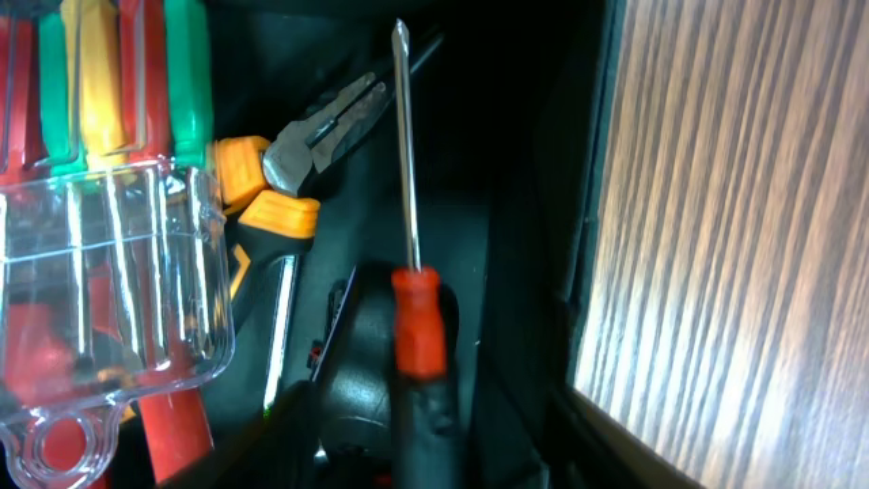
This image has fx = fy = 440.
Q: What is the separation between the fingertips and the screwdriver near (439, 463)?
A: 18 millimetres
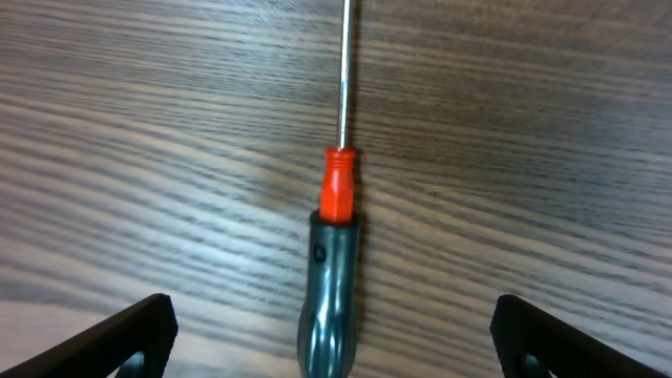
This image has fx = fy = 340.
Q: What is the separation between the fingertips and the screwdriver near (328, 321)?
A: 28 millimetres
